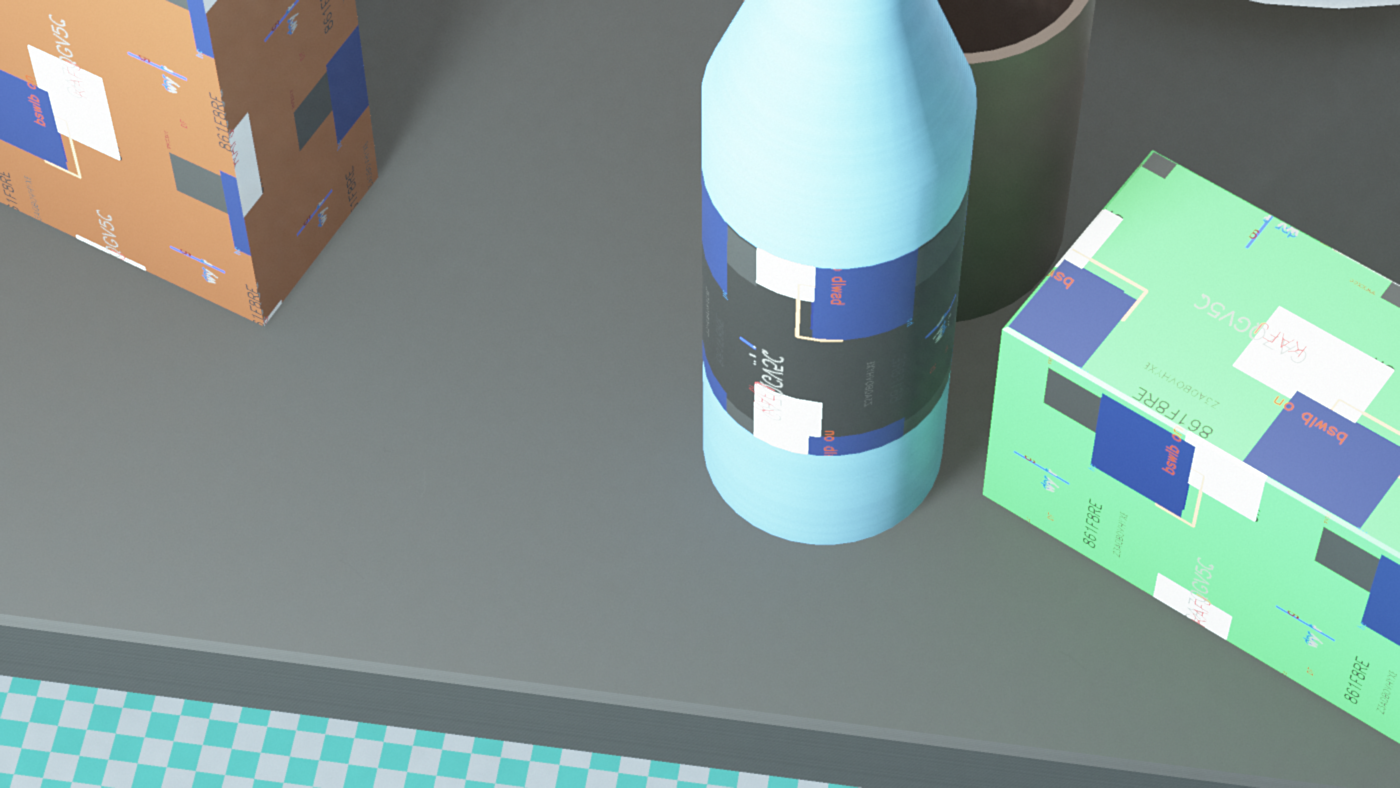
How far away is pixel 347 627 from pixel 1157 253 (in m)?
0.214

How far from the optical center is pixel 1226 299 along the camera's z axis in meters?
0.807

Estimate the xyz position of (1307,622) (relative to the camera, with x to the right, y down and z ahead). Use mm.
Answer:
(142, 53, 811)

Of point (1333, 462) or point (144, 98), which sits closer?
point (1333, 462)

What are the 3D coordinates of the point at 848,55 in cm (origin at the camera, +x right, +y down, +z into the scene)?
(3.1, -7.0, 72.0)

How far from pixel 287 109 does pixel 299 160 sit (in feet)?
0.072

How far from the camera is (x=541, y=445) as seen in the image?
872 millimetres

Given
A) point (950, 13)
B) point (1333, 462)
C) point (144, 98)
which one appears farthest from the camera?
point (950, 13)

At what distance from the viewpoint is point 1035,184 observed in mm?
858

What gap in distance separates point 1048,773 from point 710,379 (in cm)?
12.4

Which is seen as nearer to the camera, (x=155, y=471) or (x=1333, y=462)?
(x=1333, y=462)

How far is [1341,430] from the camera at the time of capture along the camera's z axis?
787mm

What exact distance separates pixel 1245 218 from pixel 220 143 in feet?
0.802

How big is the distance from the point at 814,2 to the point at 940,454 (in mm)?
181

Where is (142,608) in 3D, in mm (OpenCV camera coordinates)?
(-136, 52, 846)

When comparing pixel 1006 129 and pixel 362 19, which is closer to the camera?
pixel 1006 129

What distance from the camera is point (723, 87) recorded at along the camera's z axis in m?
0.746

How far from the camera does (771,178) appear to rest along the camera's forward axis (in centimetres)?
74.2

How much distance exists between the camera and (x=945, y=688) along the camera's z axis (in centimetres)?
83.3

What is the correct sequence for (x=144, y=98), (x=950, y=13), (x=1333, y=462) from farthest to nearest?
1. (x=950, y=13)
2. (x=144, y=98)
3. (x=1333, y=462)

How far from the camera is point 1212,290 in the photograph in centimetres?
80.9

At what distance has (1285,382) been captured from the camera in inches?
31.27

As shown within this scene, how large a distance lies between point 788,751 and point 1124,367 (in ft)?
0.417
